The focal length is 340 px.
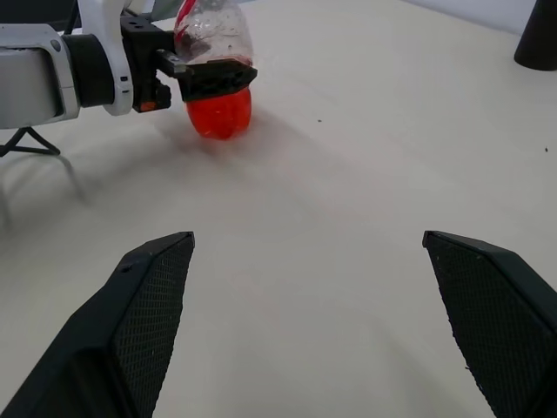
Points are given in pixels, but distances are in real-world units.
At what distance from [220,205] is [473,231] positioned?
0.637 ft

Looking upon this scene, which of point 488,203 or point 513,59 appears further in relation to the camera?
point 513,59

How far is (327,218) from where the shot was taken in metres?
0.266

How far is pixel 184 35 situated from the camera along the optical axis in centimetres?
26.8

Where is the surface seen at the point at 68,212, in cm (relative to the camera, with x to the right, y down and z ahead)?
(-17.0, 0.2, 27.9)

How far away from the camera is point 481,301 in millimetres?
77

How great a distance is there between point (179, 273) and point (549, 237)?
0.896 feet

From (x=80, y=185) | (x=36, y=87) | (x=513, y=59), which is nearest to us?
(x=36, y=87)

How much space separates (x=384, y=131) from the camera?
1.150 ft

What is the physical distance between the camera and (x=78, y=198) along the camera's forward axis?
11.44 inches

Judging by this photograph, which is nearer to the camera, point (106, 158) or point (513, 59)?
point (106, 158)

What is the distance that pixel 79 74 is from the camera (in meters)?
0.245

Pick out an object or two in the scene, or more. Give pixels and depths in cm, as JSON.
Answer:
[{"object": "red-orange drink", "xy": [220, 113], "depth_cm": 31.8}]

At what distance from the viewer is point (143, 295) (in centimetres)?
6.9

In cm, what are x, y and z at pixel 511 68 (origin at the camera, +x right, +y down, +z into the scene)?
(31.8, -19.0, 45.2)

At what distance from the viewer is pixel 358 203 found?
0.909 ft

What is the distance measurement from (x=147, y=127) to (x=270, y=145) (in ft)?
0.445

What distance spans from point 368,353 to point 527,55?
0.464 m
